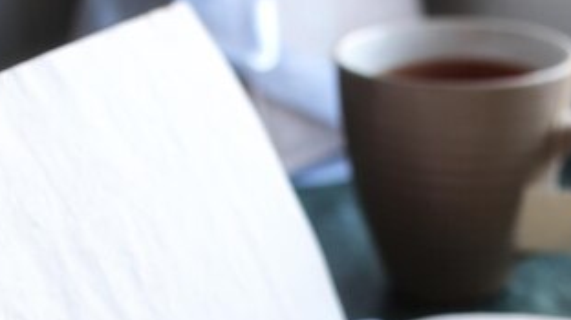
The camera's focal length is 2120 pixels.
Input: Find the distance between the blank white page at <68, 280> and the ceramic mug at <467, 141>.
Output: 21.6 cm.
